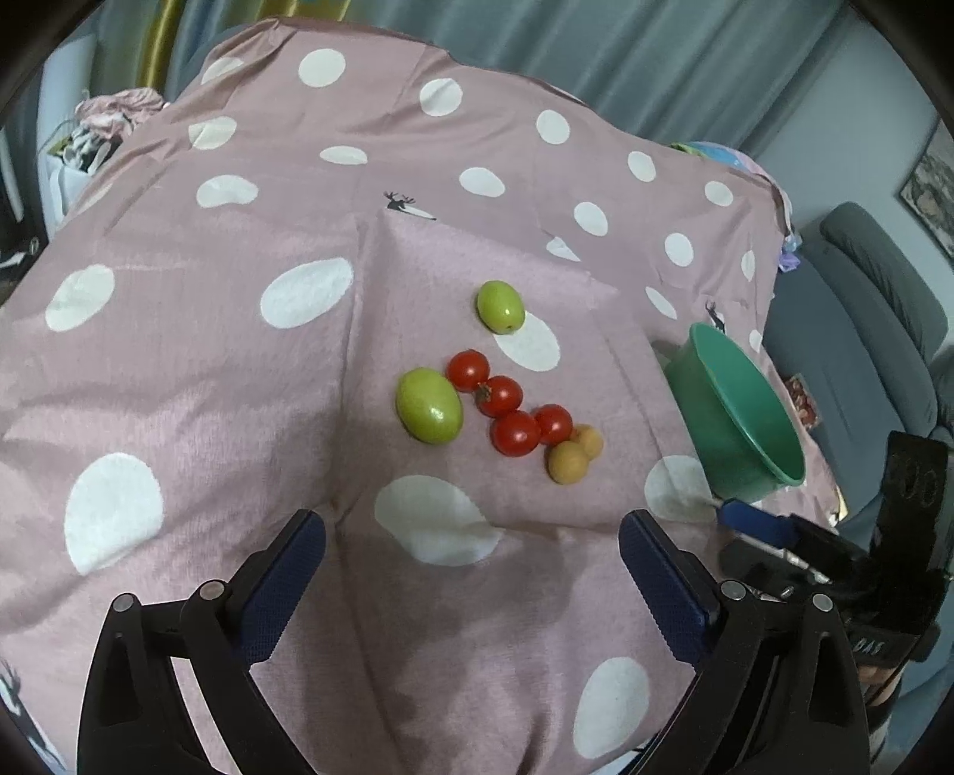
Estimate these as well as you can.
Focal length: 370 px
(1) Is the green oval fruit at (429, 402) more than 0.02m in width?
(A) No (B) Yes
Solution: B
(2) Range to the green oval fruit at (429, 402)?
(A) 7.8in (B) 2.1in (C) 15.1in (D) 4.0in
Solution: A
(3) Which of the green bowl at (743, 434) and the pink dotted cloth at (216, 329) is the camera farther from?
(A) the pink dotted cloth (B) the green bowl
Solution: B
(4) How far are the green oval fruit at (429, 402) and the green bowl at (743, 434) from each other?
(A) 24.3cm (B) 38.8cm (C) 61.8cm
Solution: A
